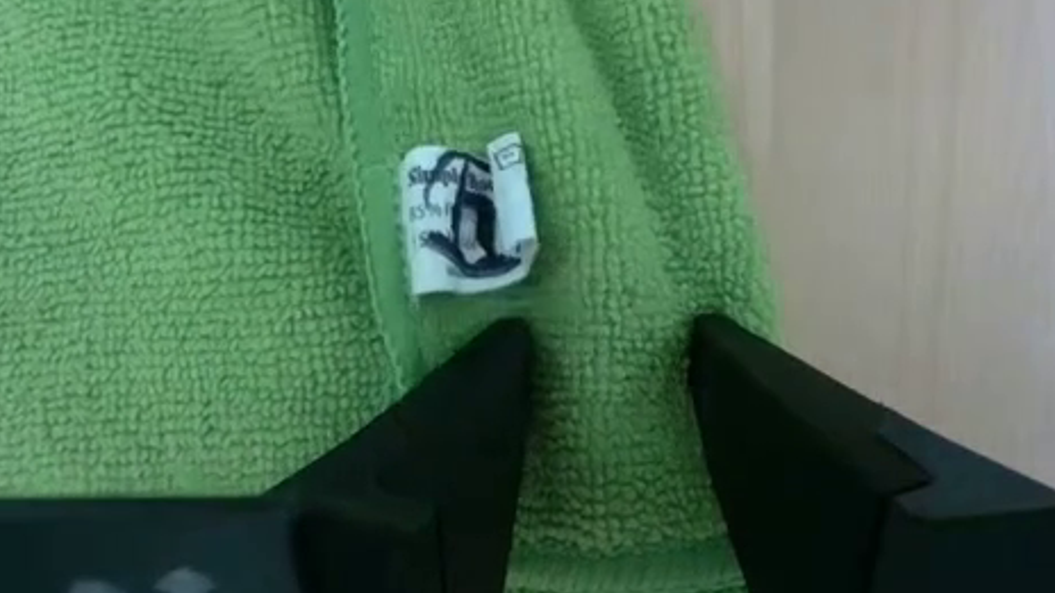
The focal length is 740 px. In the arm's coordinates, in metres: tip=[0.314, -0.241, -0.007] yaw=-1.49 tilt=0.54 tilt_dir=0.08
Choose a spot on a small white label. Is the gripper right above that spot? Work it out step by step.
Small white label: at (467, 219)
Where the gripper would land: (604, 352)
Gap right in the picture ≈ -0.020 m
Gap up in the picture ≈ 0.019 m
Picture right, in the arm's axes = (cos(yaw), sin(yaw)) = (cos(-1.49), sin(-1.49)) = (0.081, -0.997)
Picture up, in the arm's axes = (-sin(yaw), cos(yaw)) = (0.997, 0.081)
Move = gap right · picture right + gap up · picture up = -0.020 · (0.081, -0.997) + 0.019 · (0.997, 0.081) = (0.017, 0.021) m
New position = tip + move = (0.314, -0.241) + (0.017, 0.021) = (0.331, -0.220) m
Distance to move = √(0.017² + 0.021²) = 0.027 m
Lined up (within 0.02 m)? 0.027 ≥ 0.02, so no
